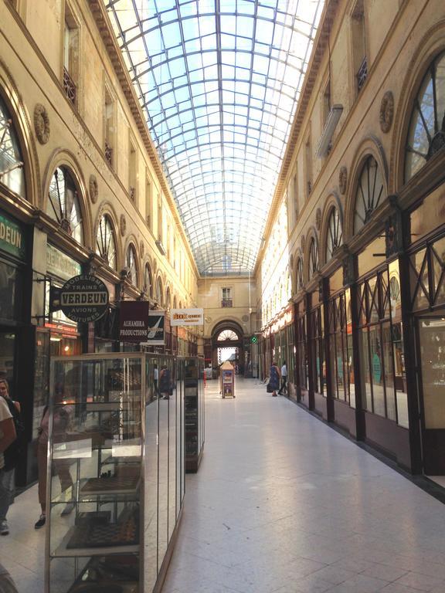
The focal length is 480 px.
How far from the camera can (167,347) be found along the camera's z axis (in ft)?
81.4

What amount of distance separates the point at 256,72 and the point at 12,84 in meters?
15.2

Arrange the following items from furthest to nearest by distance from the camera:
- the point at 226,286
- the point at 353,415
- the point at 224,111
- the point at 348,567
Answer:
the point at 226,286
the point at 224,111
the point at 353,415
the point at 348,567

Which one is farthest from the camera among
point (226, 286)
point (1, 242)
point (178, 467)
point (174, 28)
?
point (226, 286)

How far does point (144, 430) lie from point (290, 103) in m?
19.7

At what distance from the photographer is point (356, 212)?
10656 millimetres

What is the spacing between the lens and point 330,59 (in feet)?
42.3

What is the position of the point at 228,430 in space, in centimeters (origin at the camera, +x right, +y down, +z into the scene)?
(15, 337, 1211)

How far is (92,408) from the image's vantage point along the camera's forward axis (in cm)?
360

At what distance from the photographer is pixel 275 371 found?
77.6 feet

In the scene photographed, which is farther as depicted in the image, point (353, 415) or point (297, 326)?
point (297, 326)

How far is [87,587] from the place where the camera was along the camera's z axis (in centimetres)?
324

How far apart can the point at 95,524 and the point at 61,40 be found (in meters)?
9.63

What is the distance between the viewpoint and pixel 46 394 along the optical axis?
8156mm

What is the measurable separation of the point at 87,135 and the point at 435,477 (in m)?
10.1

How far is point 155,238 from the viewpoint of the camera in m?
22.2

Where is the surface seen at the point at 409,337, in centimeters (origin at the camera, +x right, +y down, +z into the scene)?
(285, 63, 737)

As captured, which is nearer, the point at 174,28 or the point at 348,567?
the point at 348,567

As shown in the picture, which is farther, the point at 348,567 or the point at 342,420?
the point at 342,420

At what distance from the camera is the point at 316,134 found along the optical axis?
49.8ft

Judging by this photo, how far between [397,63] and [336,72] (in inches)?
191

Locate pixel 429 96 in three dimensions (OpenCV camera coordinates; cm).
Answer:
(291, -280, 675)

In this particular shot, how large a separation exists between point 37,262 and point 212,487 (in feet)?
14.9
